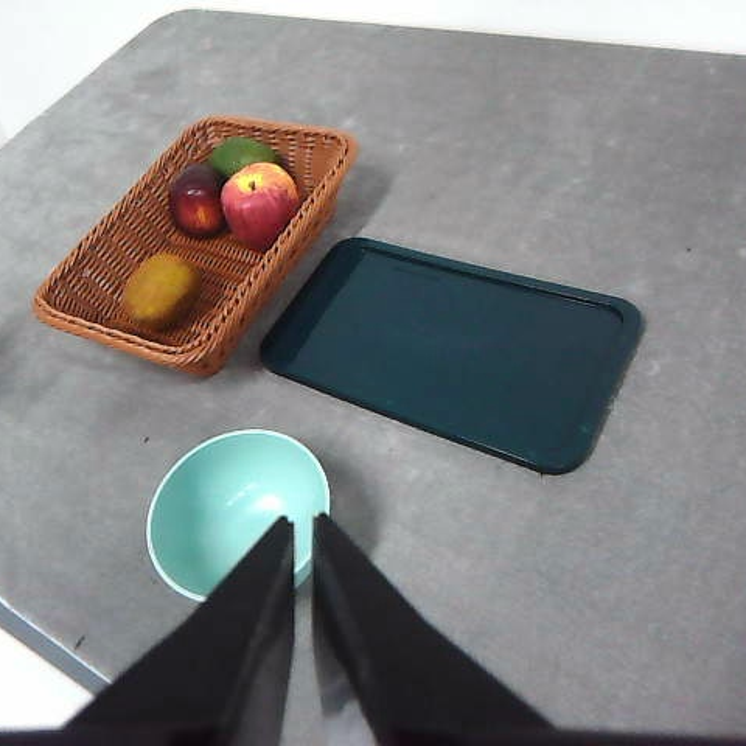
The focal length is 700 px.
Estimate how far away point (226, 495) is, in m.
0.484
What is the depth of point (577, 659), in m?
0.399
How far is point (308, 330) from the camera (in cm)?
59.4
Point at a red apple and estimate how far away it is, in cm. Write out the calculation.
Position in the image: (261, 201)
Opposite edges: (233, 235), (281, 168)
Size in the image = √((281 - 233)² + (235 - 168)²) = 82 px
Actual size ≈ 7.2 cm
Depth = focal length × actual size / size in the image = 700 × 7.2 / 82 = 61.5 cm
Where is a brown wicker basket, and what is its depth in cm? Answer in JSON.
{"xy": [78, 299], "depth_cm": 63.3}
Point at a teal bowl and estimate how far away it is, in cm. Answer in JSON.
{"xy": [247, 477], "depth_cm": 48.6}
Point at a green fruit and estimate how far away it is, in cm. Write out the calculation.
Position in the image: (241, 151)
Opposite edges: (209, 163), (267, 146)
Size in the image = √((267 - 209)² + (163 - 146)²) = 60 px
Actual size ≈ 5.9 cm
Depth = focal length × actual size / size in the image = 700 × 5.9 / 60 = 68.8 cm
